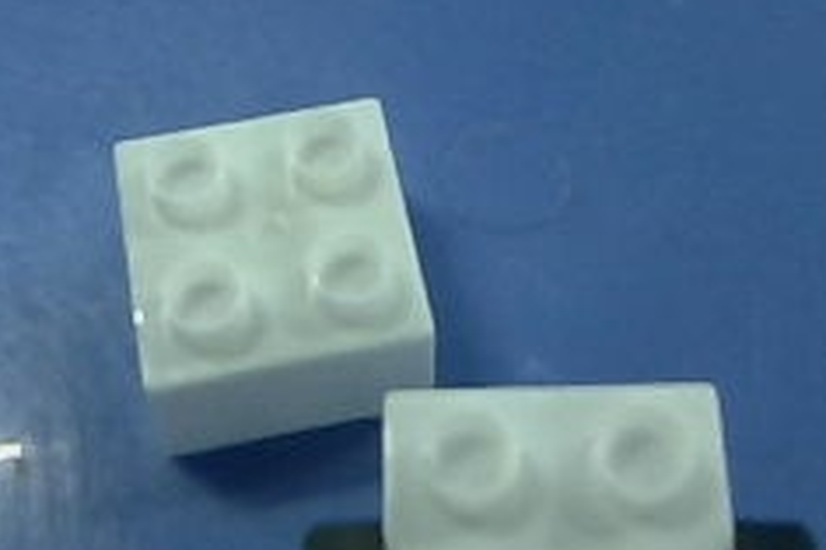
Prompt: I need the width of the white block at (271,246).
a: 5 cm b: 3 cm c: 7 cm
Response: b

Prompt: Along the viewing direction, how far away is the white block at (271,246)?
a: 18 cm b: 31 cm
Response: a

